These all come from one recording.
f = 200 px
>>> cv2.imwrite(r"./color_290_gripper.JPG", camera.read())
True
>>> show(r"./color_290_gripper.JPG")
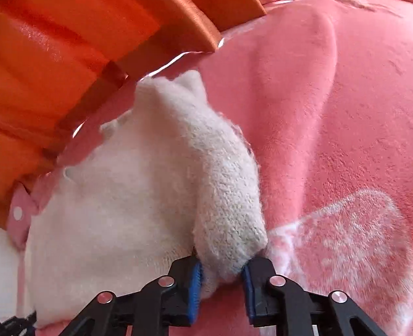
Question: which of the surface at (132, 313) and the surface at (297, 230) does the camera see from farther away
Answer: surface at (297, 230)

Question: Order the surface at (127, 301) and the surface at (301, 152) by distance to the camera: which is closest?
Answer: surface at (127, 301)

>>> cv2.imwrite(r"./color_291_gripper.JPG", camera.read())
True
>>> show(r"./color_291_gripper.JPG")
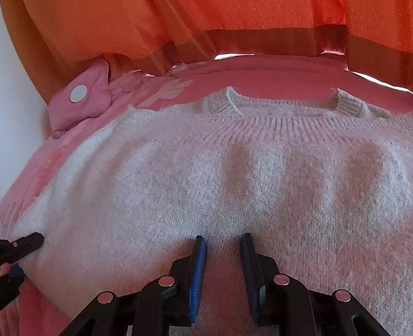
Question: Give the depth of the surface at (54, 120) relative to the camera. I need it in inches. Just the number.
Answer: 15.1

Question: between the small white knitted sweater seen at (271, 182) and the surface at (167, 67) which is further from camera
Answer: surface at (167, 67)

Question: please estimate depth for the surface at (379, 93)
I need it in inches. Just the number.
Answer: 7.6

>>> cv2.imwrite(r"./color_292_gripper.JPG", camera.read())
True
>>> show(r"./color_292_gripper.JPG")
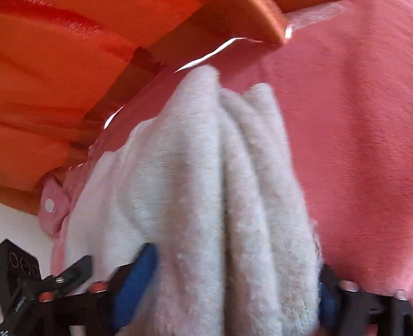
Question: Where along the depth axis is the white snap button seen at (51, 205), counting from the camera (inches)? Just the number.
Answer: 19.3

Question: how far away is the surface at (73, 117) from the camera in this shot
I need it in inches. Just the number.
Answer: 15.2

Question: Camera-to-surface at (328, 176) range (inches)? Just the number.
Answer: 4.1

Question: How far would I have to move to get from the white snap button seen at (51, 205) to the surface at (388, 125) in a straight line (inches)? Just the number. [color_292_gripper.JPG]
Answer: 29.1

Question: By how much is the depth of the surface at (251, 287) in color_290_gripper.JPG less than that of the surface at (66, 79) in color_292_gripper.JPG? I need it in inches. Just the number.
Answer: 8.9

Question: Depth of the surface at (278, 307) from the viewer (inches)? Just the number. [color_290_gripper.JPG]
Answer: 2.3

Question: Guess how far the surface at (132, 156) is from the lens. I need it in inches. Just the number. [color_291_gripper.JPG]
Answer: 6.6

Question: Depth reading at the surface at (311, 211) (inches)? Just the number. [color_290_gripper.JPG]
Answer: 4.0

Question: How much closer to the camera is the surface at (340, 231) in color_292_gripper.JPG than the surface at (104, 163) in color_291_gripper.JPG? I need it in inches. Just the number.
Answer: 3.6

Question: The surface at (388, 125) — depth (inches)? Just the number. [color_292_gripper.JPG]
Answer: 3.5

